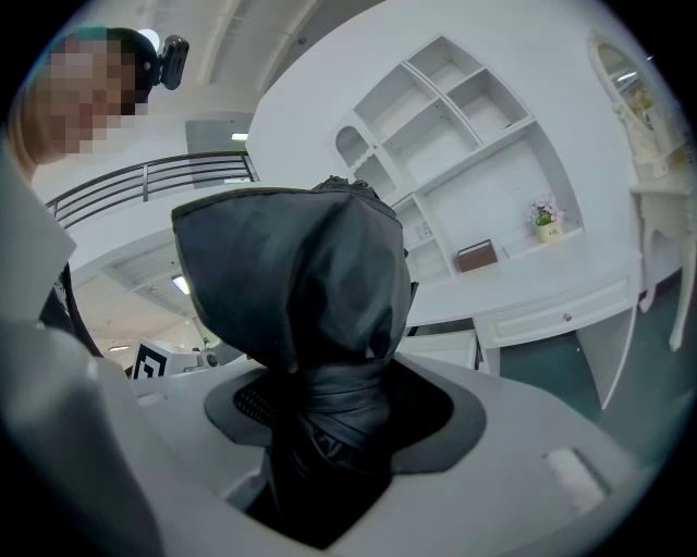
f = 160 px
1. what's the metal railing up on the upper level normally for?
it keeps people from falling off the edge.
2. Tell me the distance from the viewpoint to the spot at (342, 426). Report lengths in inches.
I'd say 2.8 inches.
3. For this image, is the camera closer to the spot at (330, 170) or not, when compared with the spot at (350, 202)? Answer yes or no.
no
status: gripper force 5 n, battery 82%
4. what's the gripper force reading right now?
5 n
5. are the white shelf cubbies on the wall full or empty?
mostly empty
6. Let me know the depth of the point at (304, 316). Report lengths in inches.
Estimated at 2.9 inches.
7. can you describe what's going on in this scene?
a fisheye view shows something wrapped in shiny black fabric in the middle, on a pale surface, with a person leaning in at the left. behind it is a bright room with white furniture, including a desk, wall shelves and an ornate mirror, plus a small pot of pink flowers.
